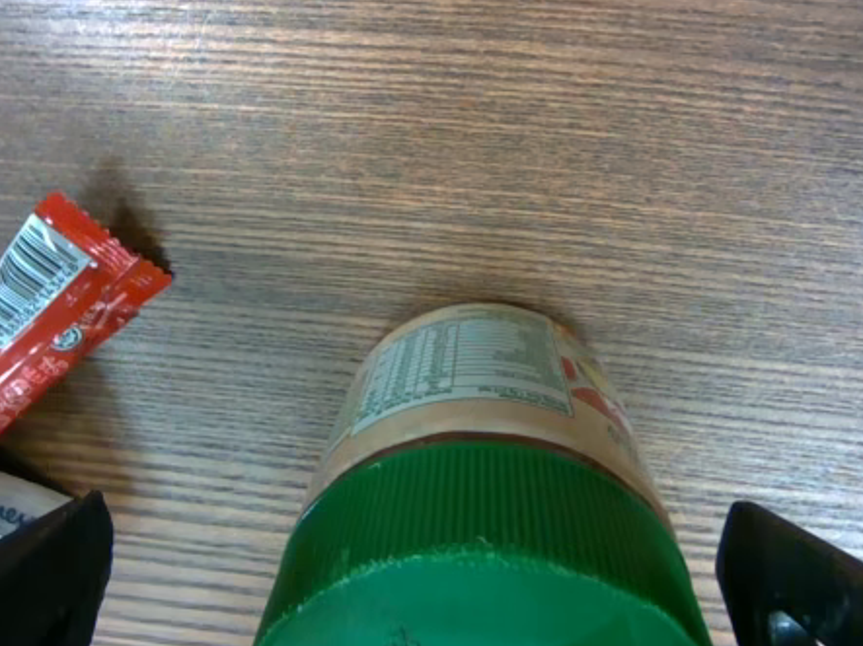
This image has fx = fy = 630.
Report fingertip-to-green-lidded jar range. 2.1 centimeters
